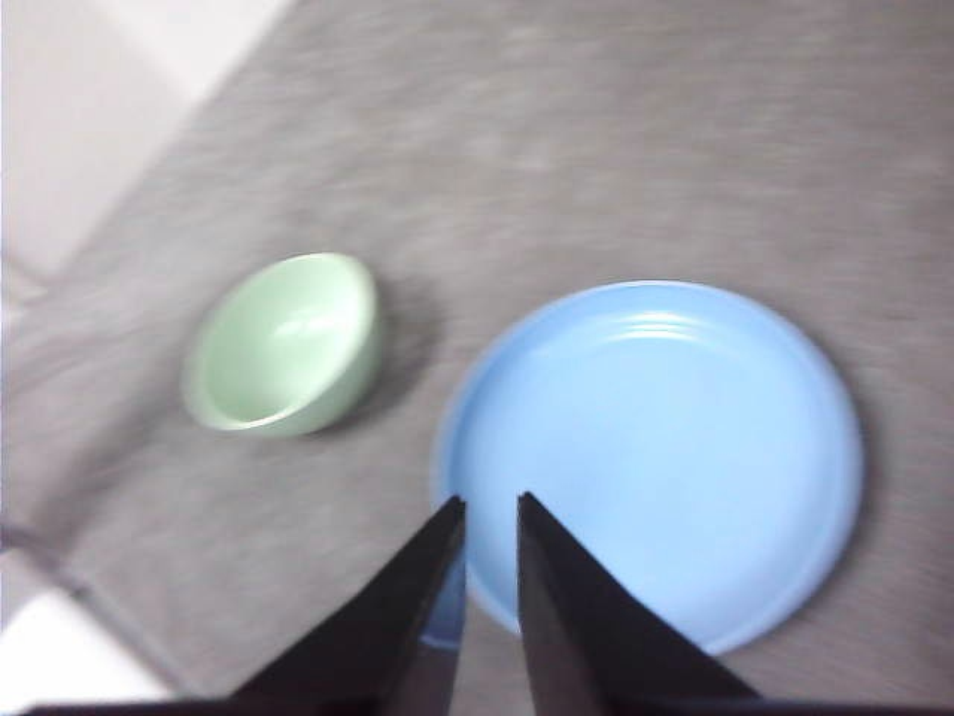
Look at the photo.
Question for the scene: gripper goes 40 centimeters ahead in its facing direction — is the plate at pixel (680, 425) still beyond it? nope
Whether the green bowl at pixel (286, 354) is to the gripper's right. nope
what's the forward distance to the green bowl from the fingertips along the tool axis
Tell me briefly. 36.7 centimeters from the fingertips.
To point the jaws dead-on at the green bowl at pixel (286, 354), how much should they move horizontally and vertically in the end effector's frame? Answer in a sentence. The gripper should go 15.2 centimeters left and 11.0 centimeters down.
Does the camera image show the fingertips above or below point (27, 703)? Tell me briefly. In the camera image, the fingertips are above point (27, 703).
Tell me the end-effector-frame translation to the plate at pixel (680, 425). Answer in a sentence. Measured from the fingertips in the gripper's own frame, the plate at pixel (680, 425) lies 9.8 centimeters right, 8.7 centimeters down and 20.6 centimeters forward.
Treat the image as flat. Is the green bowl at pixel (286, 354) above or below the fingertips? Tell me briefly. In the image, the green bowl at pixel (286, 354) is above the fingertips.
